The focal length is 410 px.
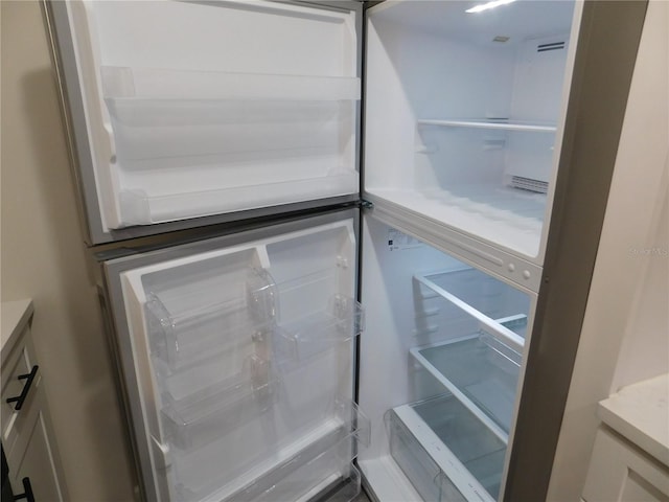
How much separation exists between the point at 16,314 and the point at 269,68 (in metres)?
0.87

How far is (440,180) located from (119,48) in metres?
0.99

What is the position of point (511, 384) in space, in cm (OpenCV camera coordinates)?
(63, 48, 145)

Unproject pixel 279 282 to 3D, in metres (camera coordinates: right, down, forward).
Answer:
(-0.15, 0.09, 1.12)

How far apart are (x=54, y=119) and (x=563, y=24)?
133 cm

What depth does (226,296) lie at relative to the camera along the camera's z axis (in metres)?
1.01

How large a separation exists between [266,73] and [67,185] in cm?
62

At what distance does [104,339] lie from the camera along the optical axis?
1209 mm

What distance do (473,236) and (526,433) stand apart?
40 cm

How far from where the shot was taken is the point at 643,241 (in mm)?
729

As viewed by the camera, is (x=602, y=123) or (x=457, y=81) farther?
(x=457, y=81)

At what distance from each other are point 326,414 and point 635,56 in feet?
3.91

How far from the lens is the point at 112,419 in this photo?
4.20 feet

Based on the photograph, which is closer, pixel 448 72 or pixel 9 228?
pixel 9 228

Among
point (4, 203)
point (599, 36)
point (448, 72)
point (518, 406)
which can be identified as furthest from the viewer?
point (448, 72)

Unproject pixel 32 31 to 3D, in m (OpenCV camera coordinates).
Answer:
(-0.72, -0.52, 0.96)

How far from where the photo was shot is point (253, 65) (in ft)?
2.97

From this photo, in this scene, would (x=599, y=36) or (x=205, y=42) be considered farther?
(x=205, y=42)

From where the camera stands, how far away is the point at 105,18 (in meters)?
0.72

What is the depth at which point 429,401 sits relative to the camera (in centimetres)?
165

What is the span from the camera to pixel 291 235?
1.04 m

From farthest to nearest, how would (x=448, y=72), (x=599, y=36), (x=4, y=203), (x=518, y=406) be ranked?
(x=448, y=72) > (x=4, y=203) > (x=518, y=406) > (x=599, y=36)

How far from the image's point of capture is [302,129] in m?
1.01
